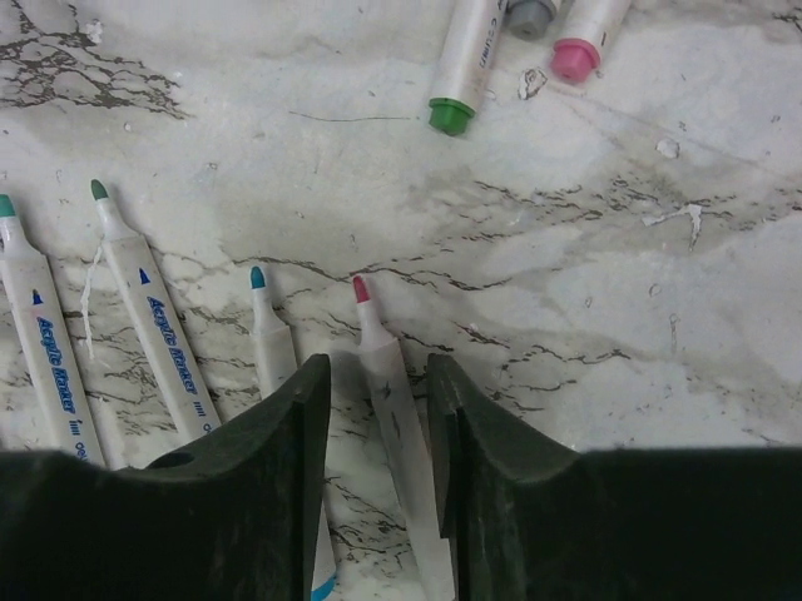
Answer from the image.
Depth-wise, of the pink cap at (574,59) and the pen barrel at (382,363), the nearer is the pink cap.
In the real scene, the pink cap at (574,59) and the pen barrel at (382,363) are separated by 9.8 cm, point to point.
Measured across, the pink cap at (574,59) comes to 1.2 cm.
